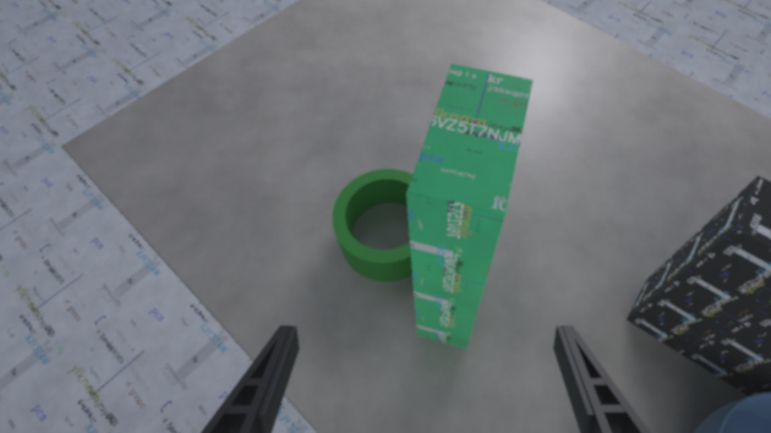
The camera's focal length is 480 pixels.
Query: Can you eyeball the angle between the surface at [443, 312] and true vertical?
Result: about 0 degrees
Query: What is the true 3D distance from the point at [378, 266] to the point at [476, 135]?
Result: about 0.227 m
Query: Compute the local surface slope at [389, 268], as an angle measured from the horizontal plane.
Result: about 89 degrees
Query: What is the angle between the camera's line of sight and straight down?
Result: about 28 degrees
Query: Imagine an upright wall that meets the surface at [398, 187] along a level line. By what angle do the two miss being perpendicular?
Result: about 89 degrees
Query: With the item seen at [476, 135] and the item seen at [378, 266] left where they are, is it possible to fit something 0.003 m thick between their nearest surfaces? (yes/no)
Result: yes
